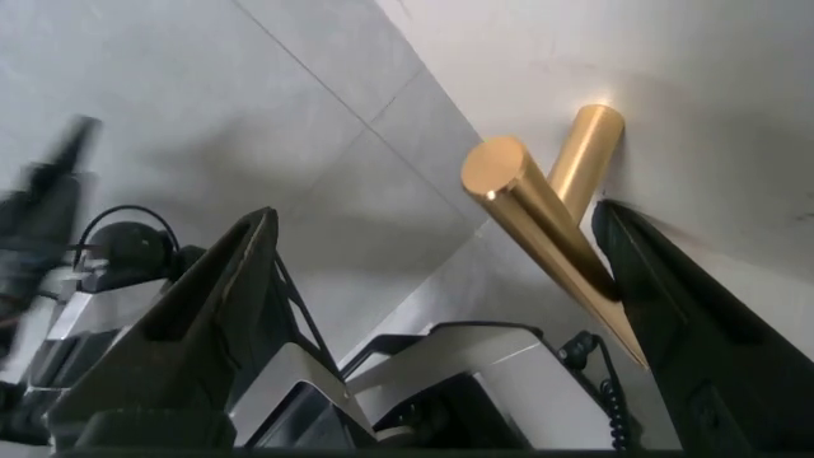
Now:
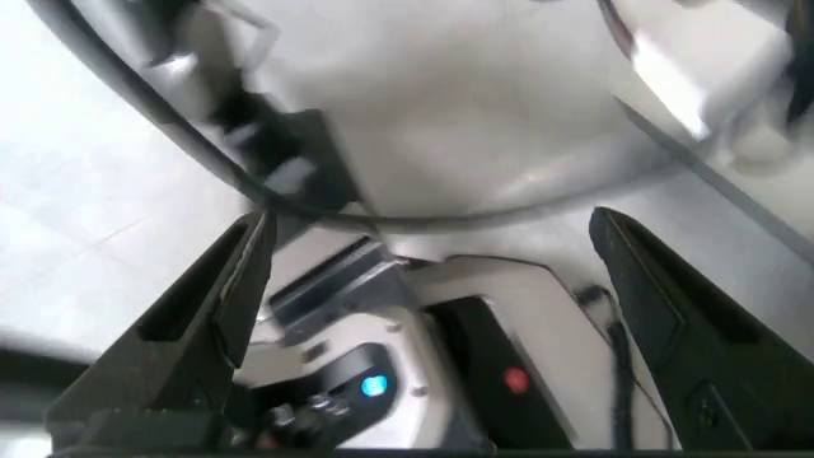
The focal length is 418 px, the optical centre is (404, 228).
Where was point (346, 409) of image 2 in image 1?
out of view
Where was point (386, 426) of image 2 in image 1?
out of view
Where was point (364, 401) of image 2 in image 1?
out of view
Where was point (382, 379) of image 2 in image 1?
out of view
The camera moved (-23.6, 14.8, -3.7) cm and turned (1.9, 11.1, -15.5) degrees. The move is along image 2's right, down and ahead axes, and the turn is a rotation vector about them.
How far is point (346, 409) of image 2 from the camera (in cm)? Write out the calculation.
Match in image 1: out of view, so can't triangulate
Depth ≈ 41.2 cm
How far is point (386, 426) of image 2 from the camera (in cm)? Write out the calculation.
Match in image 1: out of view, so can't triangulate
Depth ≈ 39.0 cm
